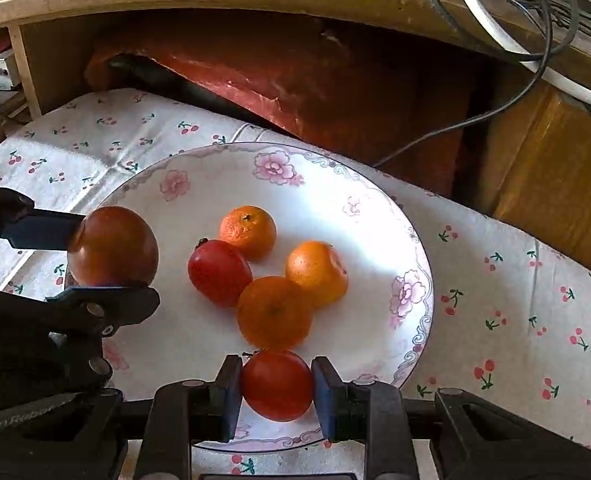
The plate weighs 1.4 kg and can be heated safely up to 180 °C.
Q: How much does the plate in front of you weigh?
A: The plate weighs 1.4 kg.
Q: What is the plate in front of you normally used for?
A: It is normally used for holding or serving food.
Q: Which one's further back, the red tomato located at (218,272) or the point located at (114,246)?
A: The red tomato
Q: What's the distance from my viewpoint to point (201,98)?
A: 0.327 m
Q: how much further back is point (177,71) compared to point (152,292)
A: 0.136 m
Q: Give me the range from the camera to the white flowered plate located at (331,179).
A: 0.243 m
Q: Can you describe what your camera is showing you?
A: Black gripper jaws hold a red tomato over a white floral plate with orange and red fruit on it, while another black gripper at the left holds a reddish round fruit, with wooden furniture and cables behind.
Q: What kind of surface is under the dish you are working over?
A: It is a surface covered with a white cloth printed with small red cherries and green leaves.
